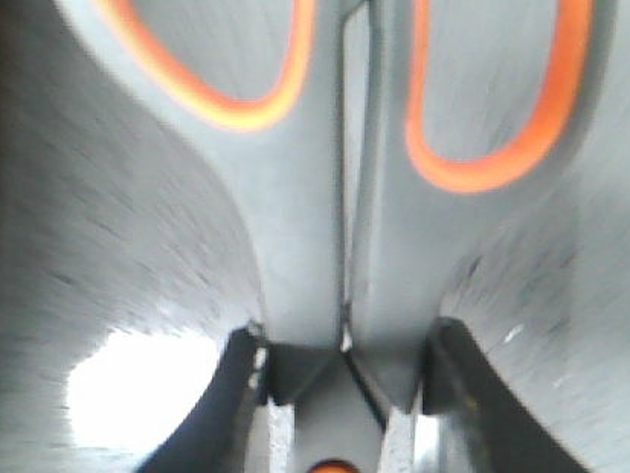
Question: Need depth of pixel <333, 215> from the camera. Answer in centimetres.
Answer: Approximately 10.4 cm.

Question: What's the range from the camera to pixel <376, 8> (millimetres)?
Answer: I'd say 96 mm.

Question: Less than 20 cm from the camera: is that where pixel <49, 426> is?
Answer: No.

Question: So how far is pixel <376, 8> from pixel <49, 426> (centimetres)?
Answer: Just about 23.8 cm.

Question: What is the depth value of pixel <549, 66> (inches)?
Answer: The camera is 4.0 in from pixel <549, 66>.

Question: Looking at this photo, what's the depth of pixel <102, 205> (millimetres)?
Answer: About 288 mm.

